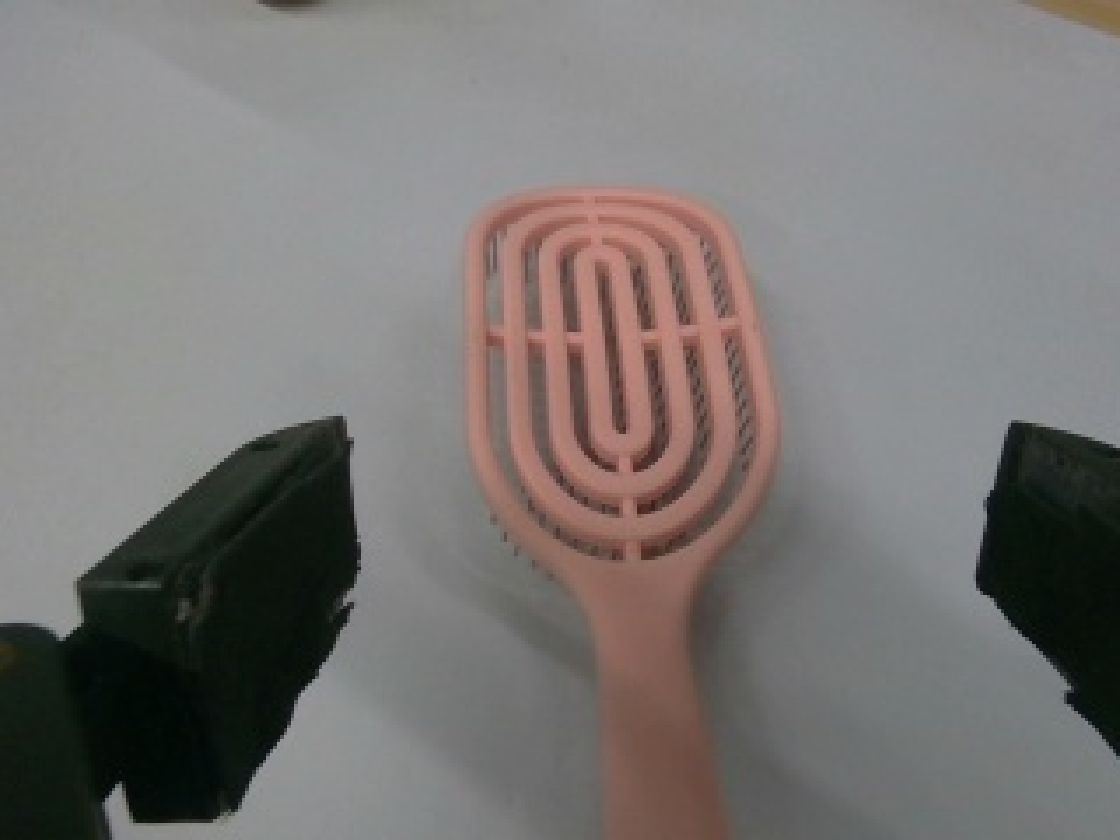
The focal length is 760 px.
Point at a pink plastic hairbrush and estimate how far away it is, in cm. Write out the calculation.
Pixel: (621, 379)
Edge pixels: (495, 514), (754, 514)
Size in pixels = 754 - 495 = 259 px
True size ≈ 5.9 cm
Distance = focal length * true size / size in pixels = 760 * 5.9 / 259 = 17.3 cm
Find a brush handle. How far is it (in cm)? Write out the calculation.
Pixel: (659, 778)
Edge pixels: (604, 719), (702, 711)
Size in pixels = sqrt((702 - 604)^2 + (719 - 711)^2) = 98 px
True size ≈ 2.0 cm
Distance = focal length * true size / size in pixels = 760 * 2.0 / 98 = 15.5 cm
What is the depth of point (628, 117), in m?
0.274
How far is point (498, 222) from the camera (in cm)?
21.5
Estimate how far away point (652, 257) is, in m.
0.206
